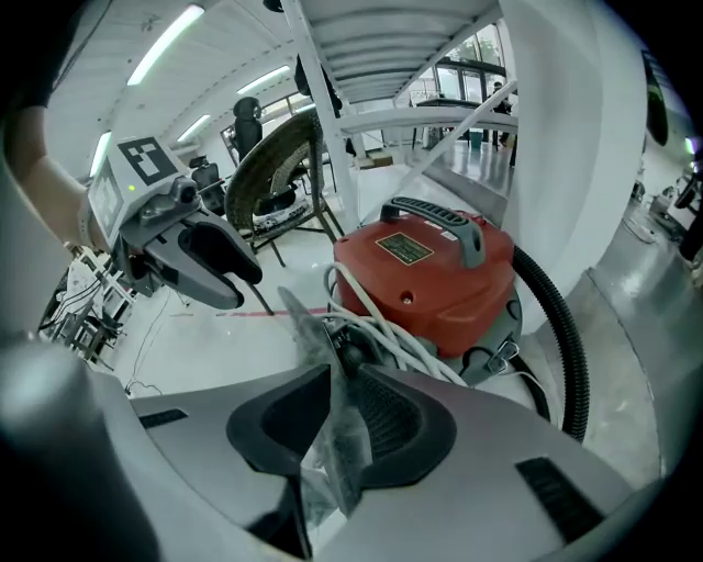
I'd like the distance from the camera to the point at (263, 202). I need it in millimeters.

Around 462 millimeters.

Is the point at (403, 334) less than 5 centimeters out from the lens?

No.

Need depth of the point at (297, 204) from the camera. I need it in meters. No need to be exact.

Around 0.53 meters.

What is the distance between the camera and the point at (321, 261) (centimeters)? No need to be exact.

Around 96 centimeters.

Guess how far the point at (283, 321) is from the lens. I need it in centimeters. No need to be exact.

Around 71 centimeters.

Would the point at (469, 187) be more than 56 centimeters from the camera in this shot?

Yes.

